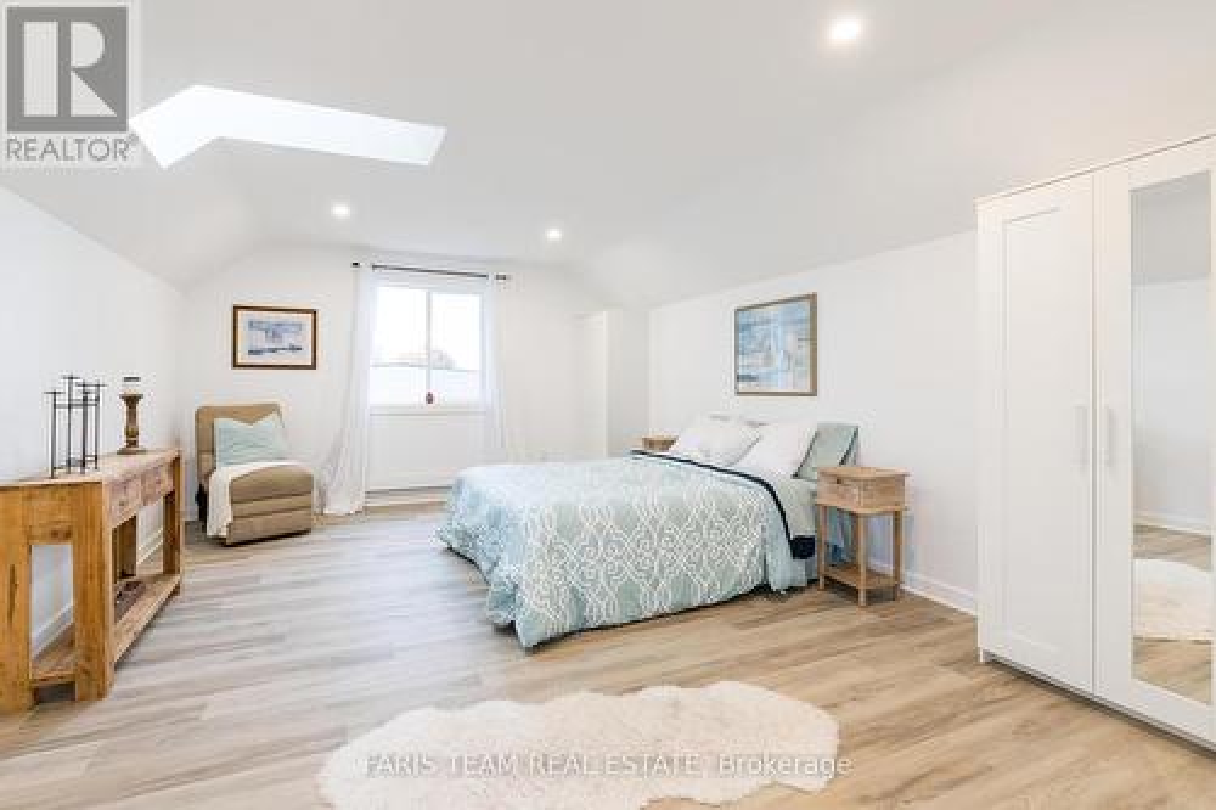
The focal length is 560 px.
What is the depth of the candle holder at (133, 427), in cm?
287.9
